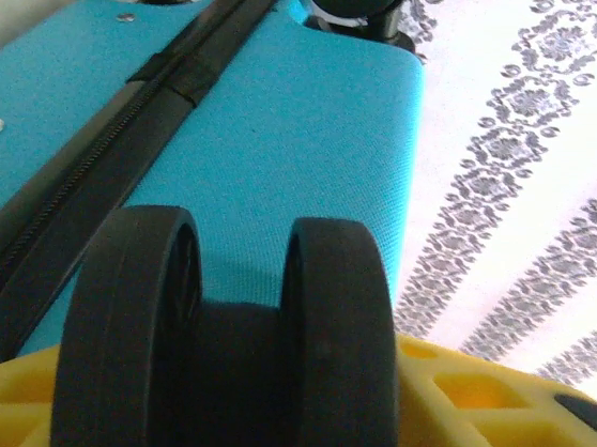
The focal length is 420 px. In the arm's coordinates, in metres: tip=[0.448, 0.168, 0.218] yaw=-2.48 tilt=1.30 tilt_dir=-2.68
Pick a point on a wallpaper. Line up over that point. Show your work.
Wallpaper: pixel (518, 149)
Going straight down, the gripper lands at: (36, 290)
Gap right in the image ≈ 0.375 m
Gap up in the image ≈ -0.134 m (as if seen from straight overhead; perspective puts the point's pixel above the landing spot)
Image right, in the arm's axes = (cos(yaw), sin(yaw)) = (cos(-2.48), sin(-2.48)) = (-0.789, -0.614)
Image up, in the arm's axes = (-sin(yaw), cos(yaw)) = (0.614, -0.789)
Move = gap right · image right + gap up · image up = 0.375 · (-0.789, -0.614) + (-0.134) · (0.614, -0.789) = (-0.378, -0.125) m
Target = tip + move = (0.448, 0.168) + (-0.378, -0.125) = (0.070, 0.043) m
Length of the move = √((-0.378)² + (-0.125)²) = 0.398 m
Lined up already (within 0.02 m)? 0.398 ≥ 0.02, so no
